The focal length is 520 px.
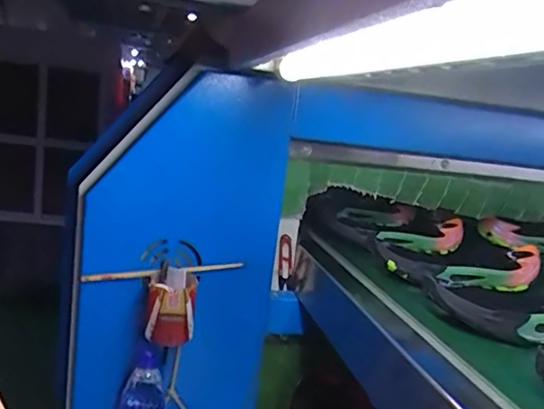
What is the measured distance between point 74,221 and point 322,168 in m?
0.386

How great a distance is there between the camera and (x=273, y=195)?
79.7 cm

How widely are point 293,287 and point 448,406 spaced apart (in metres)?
0.440

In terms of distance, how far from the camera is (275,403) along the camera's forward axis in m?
0.931

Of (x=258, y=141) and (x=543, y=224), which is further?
(x=543, y=224)

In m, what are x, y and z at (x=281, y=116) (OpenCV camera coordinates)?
(0.015, -0.131, 0.782)

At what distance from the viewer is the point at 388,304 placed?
24.17 inches

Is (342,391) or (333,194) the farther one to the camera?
(333,194)

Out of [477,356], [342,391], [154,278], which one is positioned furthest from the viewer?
[342,391]

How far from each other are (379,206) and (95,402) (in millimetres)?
644

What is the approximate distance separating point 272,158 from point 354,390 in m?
0.393

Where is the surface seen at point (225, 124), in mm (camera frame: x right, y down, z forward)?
(-69, -118, 772)

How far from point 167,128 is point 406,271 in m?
0.420

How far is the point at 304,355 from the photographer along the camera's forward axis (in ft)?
2.950

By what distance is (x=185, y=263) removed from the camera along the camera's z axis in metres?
0.778

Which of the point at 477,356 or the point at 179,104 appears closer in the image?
the point at 477,356

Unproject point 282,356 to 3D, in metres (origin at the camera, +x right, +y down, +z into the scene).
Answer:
(0.018, 0.258, 0.892)

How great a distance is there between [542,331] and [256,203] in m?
0.414

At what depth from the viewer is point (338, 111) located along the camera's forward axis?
1152 millimetres

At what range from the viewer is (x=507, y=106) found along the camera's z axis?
76.5 centimetres

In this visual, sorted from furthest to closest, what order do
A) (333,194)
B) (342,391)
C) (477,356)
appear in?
(333,194) → (342,391) → (477,356)

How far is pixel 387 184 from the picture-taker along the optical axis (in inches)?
32.89

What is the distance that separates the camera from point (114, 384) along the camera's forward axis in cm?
75.4
